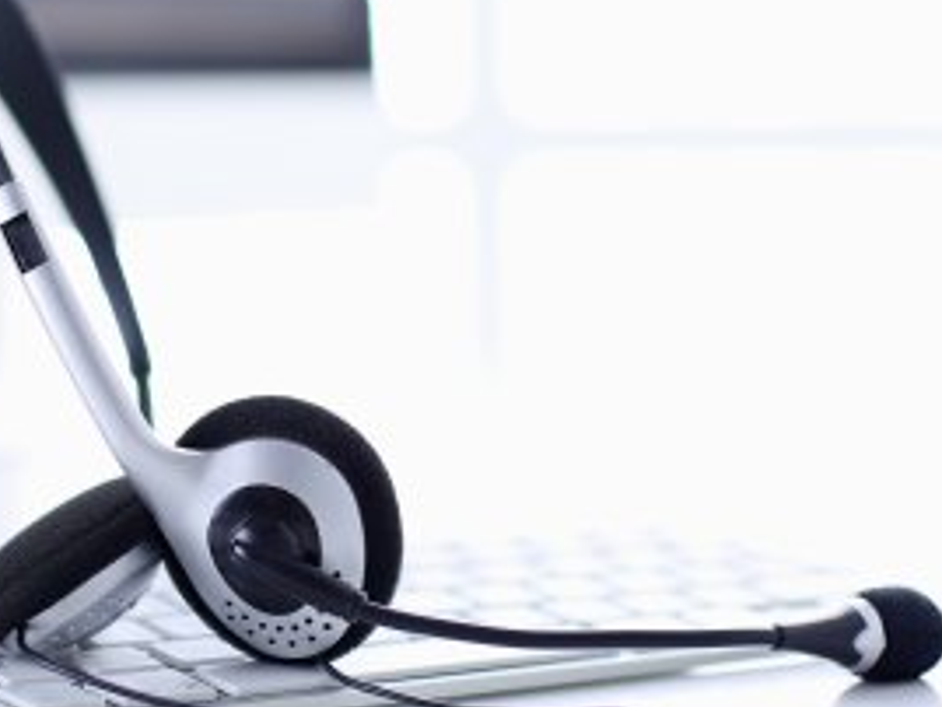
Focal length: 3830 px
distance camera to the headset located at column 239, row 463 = 0.69m.
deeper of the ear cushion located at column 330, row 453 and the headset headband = The headset headband.
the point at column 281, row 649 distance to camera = 0.70m.
